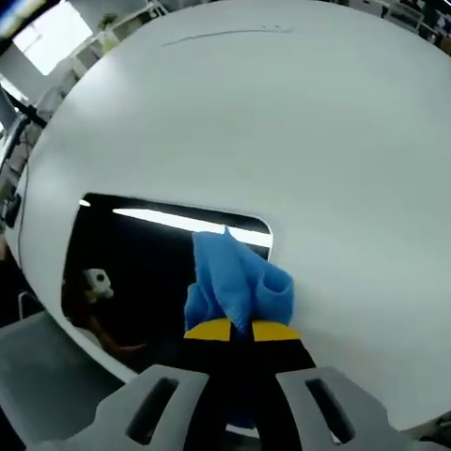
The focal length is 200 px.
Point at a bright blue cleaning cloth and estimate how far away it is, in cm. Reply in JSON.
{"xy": [239, 287], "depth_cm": 10.9}
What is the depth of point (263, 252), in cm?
13.8
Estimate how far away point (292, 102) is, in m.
0.173
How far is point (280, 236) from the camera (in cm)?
14.2
